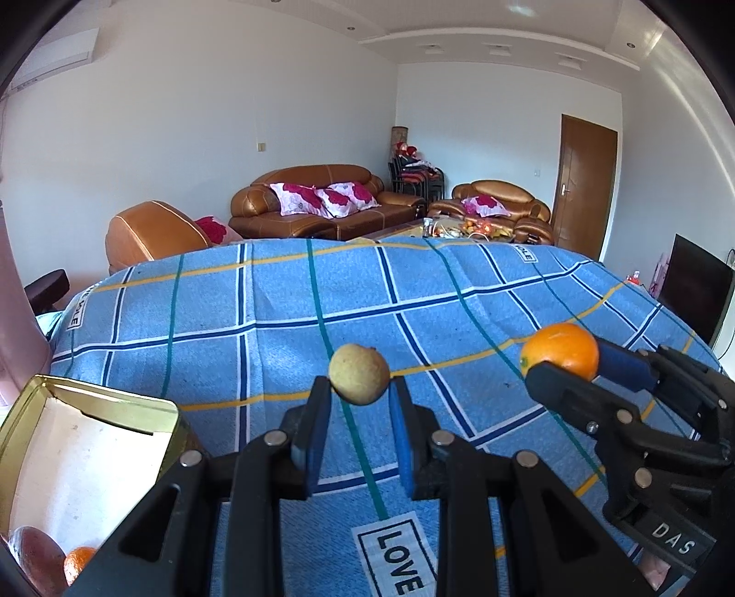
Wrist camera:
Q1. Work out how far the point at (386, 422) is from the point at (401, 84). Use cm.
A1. ~498 cm

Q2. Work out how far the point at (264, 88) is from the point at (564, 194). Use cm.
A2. ~397 cm

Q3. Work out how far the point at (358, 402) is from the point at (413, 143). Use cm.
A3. ~466 cm

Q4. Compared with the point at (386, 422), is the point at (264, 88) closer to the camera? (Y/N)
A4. N

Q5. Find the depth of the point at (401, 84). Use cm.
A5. Roughly 336 cm from the viewpoint.

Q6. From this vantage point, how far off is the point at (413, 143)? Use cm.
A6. 378 cm, roughly.

